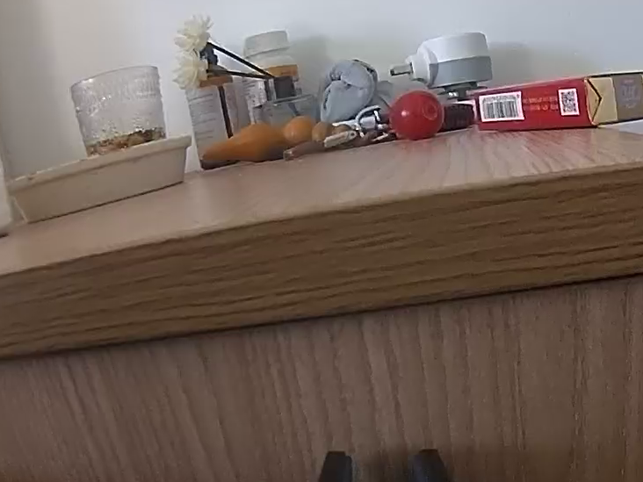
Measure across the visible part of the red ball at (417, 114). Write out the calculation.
Real span ~ 3.1 cm
Edges: (389, 114), (444, 114)
Apparent span = 444 - 389 = 55 px
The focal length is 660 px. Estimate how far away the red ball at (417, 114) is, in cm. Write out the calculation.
Distance from the camera = focal length * real span / apparent span = 660 * 3.1 / 55 = 37.2 cm
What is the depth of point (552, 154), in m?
0.17
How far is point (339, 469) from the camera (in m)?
0.12
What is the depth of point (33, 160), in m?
0.61
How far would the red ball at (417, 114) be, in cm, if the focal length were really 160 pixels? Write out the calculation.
Distance from the camera = focal length * real span / apparent span = 160 * 3.1 / 55 = 9.0 cm
